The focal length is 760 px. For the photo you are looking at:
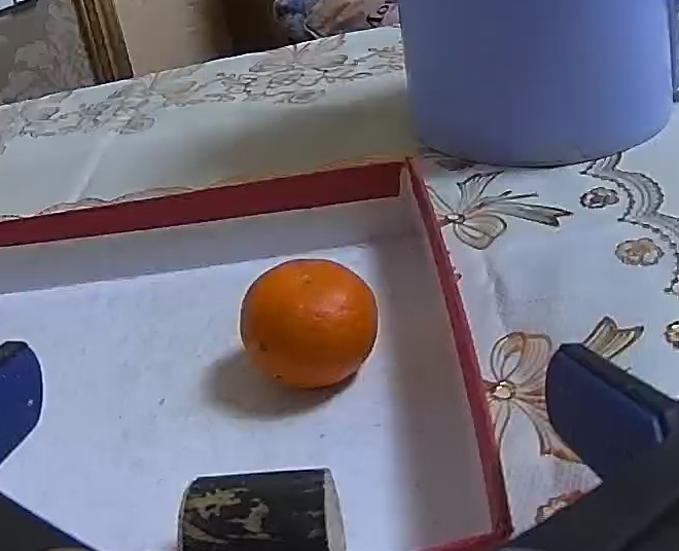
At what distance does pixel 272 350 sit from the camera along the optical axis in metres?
0.24

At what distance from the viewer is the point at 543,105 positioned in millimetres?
352

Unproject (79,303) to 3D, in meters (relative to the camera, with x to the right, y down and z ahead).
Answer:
(-0.111, 0.014, 0.318)

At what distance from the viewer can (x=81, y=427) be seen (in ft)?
0.82

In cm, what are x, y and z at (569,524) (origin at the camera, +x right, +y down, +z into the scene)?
(2.2, 2.4, 6.9)

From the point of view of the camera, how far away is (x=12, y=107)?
62.8cm

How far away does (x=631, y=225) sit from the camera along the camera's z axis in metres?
0.30

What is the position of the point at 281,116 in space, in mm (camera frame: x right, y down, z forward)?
(-37, -102, 486)

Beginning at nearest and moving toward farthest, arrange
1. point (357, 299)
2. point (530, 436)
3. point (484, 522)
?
point (484, 522) < point (530, 436) < point (357, 299)

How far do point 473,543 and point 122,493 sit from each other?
11.6 centimetres

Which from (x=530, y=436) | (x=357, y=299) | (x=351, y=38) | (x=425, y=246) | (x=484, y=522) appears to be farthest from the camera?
(x=351, y=38)

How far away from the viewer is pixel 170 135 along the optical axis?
49.0 centimetres

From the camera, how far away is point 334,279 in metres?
0.24

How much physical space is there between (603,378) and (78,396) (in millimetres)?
206

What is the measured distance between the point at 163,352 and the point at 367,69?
33.0cm

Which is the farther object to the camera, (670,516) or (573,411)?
(573,411)

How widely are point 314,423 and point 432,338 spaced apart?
52 mm

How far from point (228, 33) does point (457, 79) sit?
99.6cm

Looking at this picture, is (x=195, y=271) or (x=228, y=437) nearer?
(x=228, y=437)

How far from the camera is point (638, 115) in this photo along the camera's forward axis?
36.0cm

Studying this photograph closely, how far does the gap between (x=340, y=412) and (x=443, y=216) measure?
12.7cm

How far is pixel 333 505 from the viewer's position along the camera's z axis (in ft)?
0.59

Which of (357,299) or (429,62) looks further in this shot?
(429,62)
